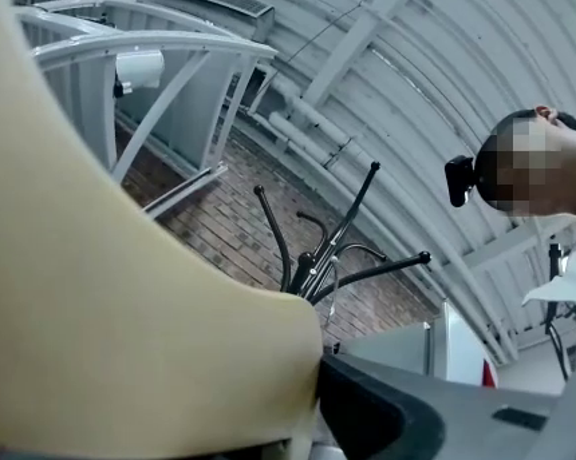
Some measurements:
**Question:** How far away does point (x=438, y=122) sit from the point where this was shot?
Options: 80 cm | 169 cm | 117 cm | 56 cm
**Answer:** 117 cm

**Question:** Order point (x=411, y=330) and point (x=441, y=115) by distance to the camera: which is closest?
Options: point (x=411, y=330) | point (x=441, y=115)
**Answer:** point (x=411, y=330)

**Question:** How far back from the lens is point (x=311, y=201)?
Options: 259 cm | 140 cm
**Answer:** 140 cm

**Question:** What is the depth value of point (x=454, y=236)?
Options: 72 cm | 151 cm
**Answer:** 151 cm

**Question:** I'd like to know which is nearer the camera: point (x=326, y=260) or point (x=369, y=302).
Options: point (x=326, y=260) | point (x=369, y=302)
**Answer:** point (x=326, y=260)

